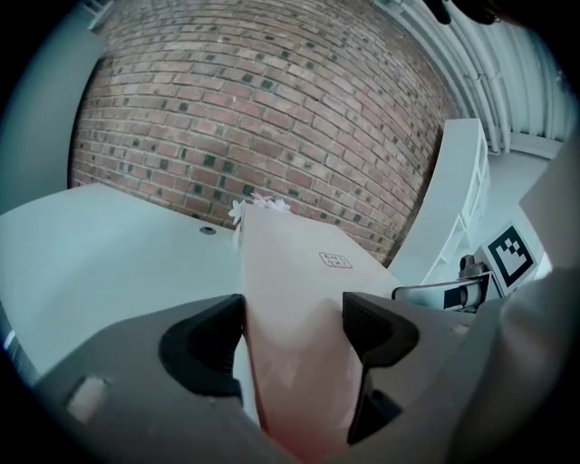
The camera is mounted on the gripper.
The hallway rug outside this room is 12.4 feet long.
Query: what depth is the spot @ (298, 291) at
Result: 10cm, roughly.
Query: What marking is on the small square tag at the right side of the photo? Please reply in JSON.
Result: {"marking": "black and white blocky marker pattern"}
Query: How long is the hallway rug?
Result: The hallway rug is 12.4 feet long.
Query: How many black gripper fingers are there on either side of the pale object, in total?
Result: There are two black gripper fingers.
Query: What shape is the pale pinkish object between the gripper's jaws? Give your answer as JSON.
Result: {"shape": "rectangular box-like"}
Query: how much farther is the surface at (344, 139) compared to the surface at (286, 285)
Result: About 39cm further away.
